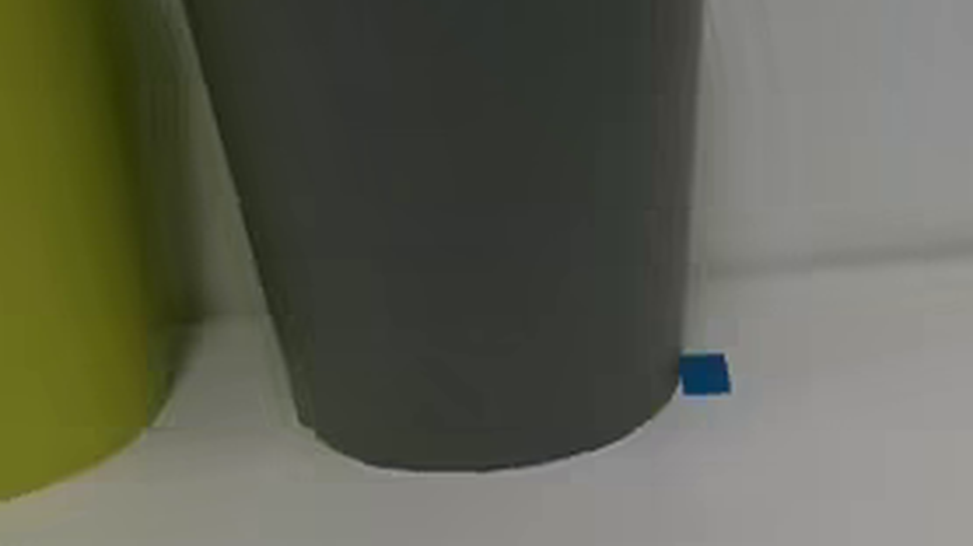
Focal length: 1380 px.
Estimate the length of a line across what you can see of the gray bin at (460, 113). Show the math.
Real size ~ 16.2 cm
Edge pixels: (229, 150), (693, 108)
Size in the image = sqrt((693 - 229)**2 + (150 - 108)**2) = 466 px
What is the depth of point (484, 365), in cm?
47.9
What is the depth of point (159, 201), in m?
0.633
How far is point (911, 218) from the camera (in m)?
0.646
